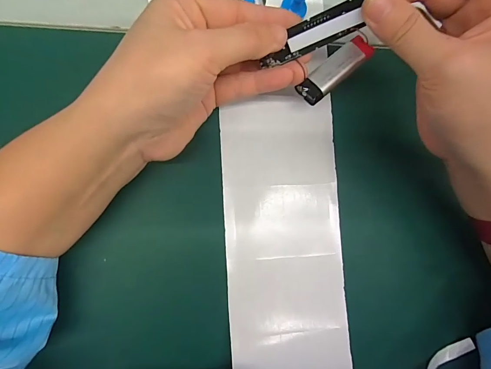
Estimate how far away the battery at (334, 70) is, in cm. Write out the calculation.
Endpoints: (302, 97), (367, 42)
Actual size ≈ 5.3 cm
Size in pixels = √((367 − 302)² + (97 − 42)²) = 85 px
Focal length ≈ 330 px
Depth = focal length × actual size / size in pixels = 330 × 5.3 / 85 = 20.6 cm
